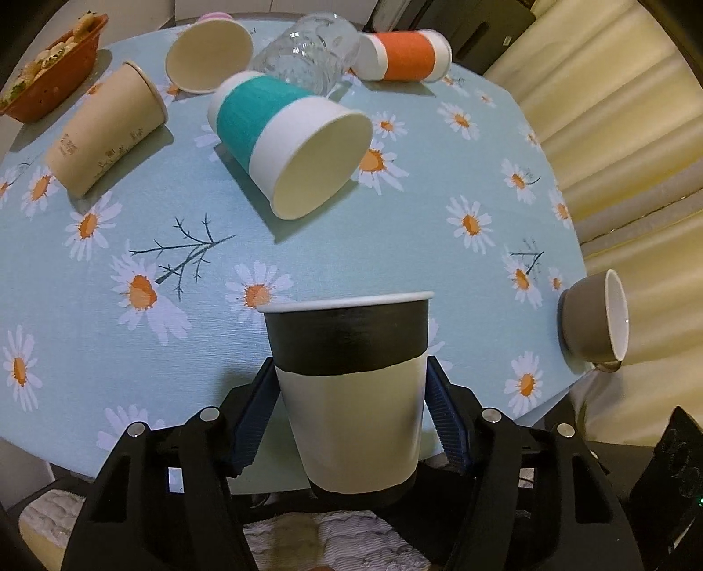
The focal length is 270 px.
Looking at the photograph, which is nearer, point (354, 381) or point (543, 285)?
point (354, 381)

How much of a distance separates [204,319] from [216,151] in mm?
120

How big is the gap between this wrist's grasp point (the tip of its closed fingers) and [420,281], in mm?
86

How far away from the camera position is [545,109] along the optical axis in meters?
0.605

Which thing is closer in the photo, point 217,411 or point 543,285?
point 217,411

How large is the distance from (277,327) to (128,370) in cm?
11.4

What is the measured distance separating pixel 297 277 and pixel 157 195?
0.378 feet

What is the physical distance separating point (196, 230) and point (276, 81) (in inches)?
4.09

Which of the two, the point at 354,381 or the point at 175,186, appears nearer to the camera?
the point at 354,381

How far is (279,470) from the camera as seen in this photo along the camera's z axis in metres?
0.132

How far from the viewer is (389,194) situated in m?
0.195

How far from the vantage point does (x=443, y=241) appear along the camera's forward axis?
0.202 meters

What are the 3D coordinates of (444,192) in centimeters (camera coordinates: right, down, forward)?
(8.0, -8.8, 21.5)

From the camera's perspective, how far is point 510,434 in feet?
0.206

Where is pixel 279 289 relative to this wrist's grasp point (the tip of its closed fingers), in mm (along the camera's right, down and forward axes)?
(-43, -37, 25)

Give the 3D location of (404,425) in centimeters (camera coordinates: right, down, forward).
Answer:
(1.9, 4.9, 9.2)

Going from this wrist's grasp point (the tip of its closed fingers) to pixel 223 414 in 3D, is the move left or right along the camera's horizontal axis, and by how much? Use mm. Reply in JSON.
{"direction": "left", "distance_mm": 41}

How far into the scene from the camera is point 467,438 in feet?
0.218

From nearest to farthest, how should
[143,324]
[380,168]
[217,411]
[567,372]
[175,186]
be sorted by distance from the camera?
[217,411] → [143,324] → [175,186] → [380,168] → [567,372]

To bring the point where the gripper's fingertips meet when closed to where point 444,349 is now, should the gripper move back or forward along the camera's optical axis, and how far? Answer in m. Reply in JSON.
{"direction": "forward", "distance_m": 0.052}

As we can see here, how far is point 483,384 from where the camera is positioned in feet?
0.615

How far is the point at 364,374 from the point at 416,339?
0.91 inches

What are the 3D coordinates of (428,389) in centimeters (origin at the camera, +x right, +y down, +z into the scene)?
(3.1, 4.0, 10.5)

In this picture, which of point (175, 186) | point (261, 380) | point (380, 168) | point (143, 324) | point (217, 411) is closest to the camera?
point (217, 411)

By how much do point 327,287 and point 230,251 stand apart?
0.064m

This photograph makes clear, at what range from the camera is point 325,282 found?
0.166 meters

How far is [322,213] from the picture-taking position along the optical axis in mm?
174
